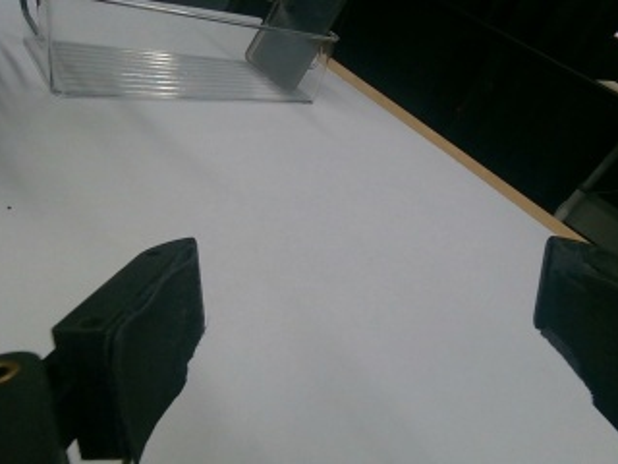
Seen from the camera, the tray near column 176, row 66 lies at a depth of 14 inches.
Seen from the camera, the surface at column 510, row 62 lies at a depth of 56 inches.
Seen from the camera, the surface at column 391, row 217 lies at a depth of 13 inches.
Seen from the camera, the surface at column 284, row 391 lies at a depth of 8 inches.
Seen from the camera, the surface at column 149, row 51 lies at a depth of 13 inches.
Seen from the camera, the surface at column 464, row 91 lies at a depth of 59 inches.
